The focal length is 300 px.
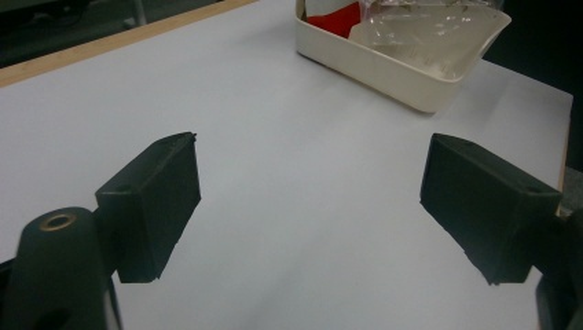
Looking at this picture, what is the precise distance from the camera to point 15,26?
162.9 centimetres

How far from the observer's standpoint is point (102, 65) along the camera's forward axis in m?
0.356

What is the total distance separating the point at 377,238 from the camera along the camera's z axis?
0.237m

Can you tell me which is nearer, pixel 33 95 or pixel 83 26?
pixel 33 95

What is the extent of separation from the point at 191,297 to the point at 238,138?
153 mm

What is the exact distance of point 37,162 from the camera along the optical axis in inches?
9.89

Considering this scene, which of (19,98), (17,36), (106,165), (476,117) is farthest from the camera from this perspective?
(17,36)

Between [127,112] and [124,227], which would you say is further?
[127,112]

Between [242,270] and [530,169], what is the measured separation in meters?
0.310

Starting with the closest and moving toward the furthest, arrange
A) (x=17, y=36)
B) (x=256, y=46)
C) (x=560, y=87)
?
1. (x=256, y=46)
2. (x=560, y=87)
3. (x=17, y=36)

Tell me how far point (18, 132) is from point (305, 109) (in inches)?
10.89

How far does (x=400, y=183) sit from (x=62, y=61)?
41.9 cm

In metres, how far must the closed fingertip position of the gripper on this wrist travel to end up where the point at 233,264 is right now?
0.135

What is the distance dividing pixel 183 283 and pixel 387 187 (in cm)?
18.6

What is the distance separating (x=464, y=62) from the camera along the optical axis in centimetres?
39.0

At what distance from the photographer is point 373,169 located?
0.940 ft

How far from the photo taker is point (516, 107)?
38.9cm

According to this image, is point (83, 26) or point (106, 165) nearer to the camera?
point (106, 165)

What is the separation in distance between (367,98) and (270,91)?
120mm

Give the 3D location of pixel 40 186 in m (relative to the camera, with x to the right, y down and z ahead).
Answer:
(-0.200, 0.017, 0.236)

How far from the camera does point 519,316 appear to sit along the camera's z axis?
0.208 metres

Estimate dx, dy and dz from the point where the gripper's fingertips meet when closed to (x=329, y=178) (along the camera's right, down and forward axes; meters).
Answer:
(0.030, 0.016, 0.166)

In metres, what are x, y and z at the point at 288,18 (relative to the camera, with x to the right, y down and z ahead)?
(-0.006, -0.248, 0.503)

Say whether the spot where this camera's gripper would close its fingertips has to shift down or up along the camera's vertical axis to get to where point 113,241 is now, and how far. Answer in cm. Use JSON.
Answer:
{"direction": "down", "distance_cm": 2.3}

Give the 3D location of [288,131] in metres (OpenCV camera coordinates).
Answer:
(-0.003, -0.035, 0.310)

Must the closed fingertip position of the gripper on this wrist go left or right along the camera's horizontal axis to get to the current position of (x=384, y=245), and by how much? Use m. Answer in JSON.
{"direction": "right", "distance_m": 0.068}

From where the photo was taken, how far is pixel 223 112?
320 millimetres
